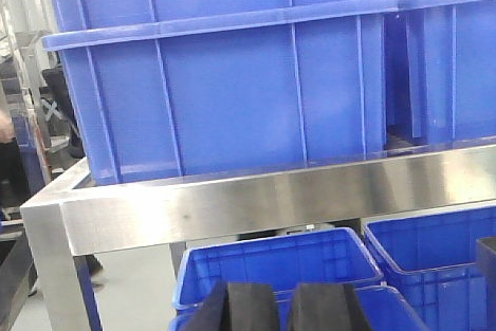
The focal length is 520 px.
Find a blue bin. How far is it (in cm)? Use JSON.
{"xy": [251, 90], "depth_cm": 54.4}
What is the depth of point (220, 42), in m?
0.53
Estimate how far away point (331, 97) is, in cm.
55.1
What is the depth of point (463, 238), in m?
1.35
